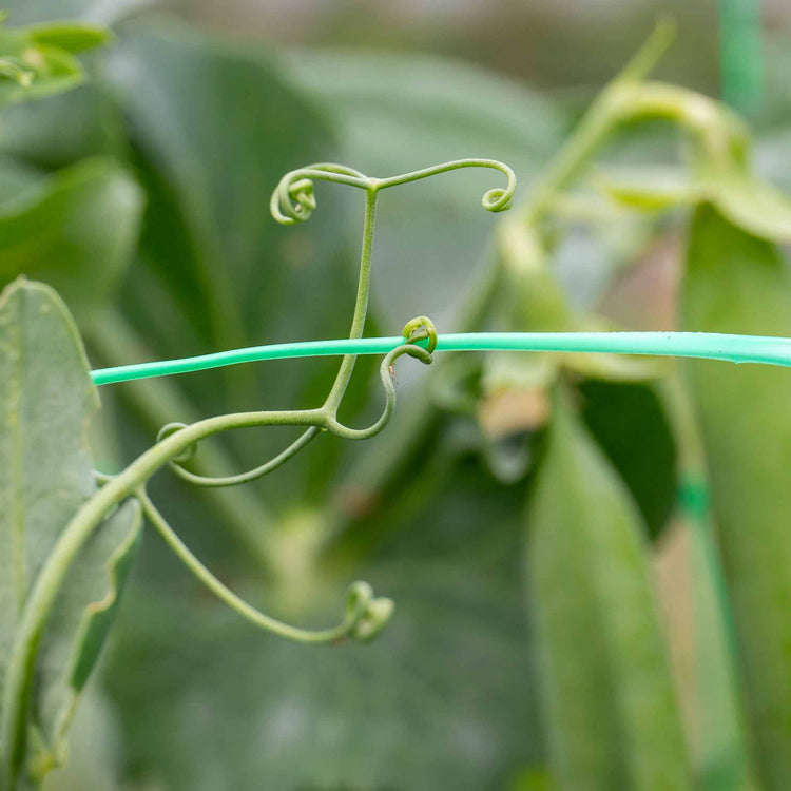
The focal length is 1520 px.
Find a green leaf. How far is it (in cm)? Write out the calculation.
Location: (232, 237)
Edges: (186, 26), (283, 503)
Span in pixels = √((283 − 186)² + (503 − 26)²) = 487 px
Real span ≈ 8.7 cm
Depth = focal length × real span ÷ span in pixels = 1520 × 8.7 ÷ 487 = 27.2 cm
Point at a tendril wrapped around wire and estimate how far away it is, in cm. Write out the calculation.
Location: (311, 421)
Edges: (223, 598), (396, 176)
Span in pixels = √((396 − 223)² + (598 − 176)²) = 456 px
Real span ≈ 4.3 cm
Depth = focal length × real span ÷ span in pixels = 1520 × 4.3 ÷ 456 = 14.3 cm
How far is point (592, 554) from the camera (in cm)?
20.0
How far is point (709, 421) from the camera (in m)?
0.206
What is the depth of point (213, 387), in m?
0.272
